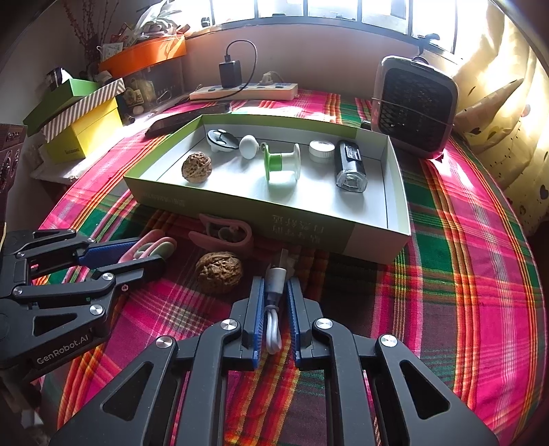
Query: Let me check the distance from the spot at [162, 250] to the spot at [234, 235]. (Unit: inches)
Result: It's about 2.1 inches.
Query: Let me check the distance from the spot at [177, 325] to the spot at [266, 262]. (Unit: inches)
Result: It's about 2.9 inches.
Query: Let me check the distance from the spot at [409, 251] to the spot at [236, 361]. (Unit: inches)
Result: It's about 5.8 inches.
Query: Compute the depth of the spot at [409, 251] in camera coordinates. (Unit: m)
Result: About 0.142 meters from the camera.
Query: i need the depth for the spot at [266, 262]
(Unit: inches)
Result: Somewhere near 5.7 inches.
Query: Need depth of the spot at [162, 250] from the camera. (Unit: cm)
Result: Roughly 13.3 centimeters.
